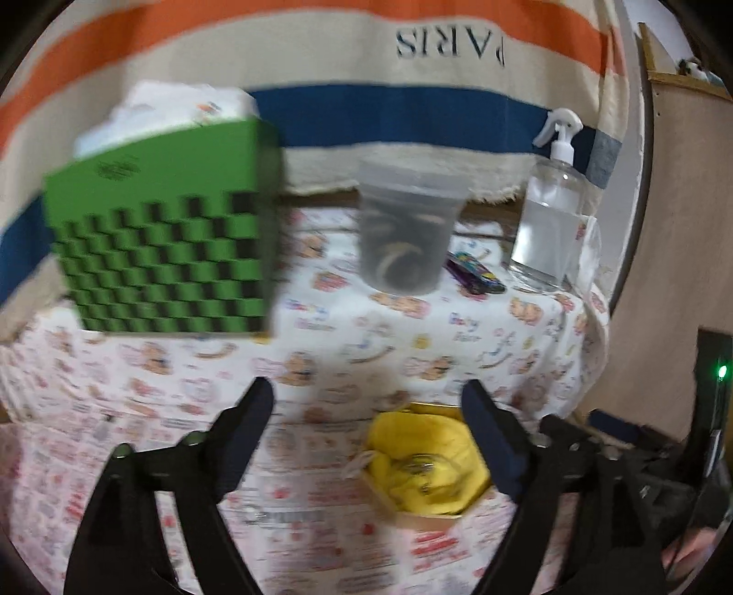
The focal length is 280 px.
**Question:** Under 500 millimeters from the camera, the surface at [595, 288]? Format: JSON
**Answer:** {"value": true}

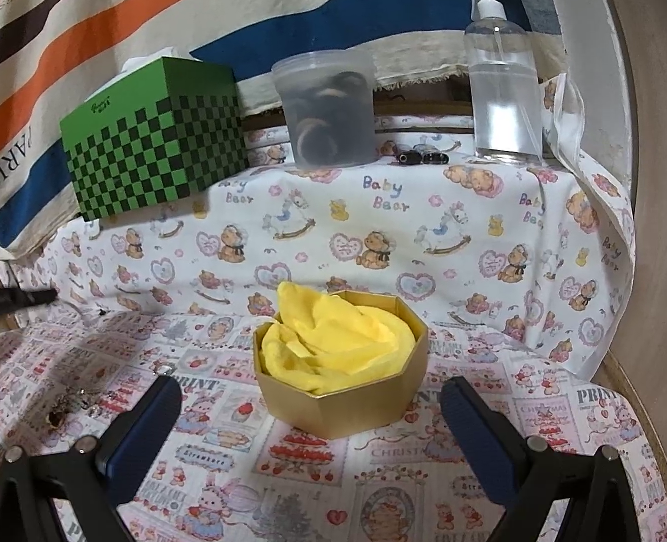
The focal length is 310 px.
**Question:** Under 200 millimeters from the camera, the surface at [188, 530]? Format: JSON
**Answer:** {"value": true}

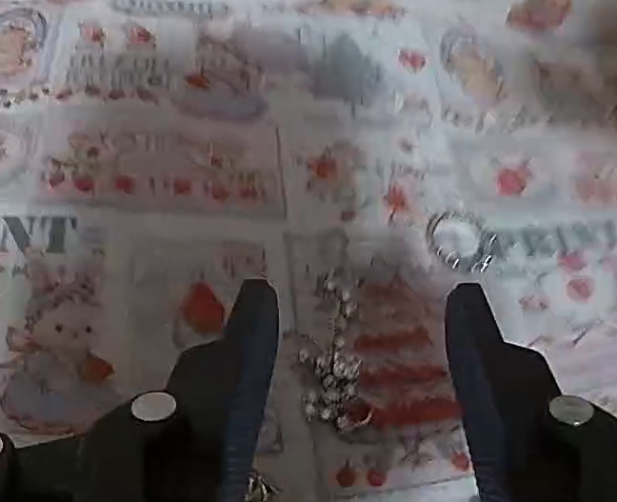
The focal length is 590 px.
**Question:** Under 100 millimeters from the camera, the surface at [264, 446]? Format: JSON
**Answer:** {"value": false}

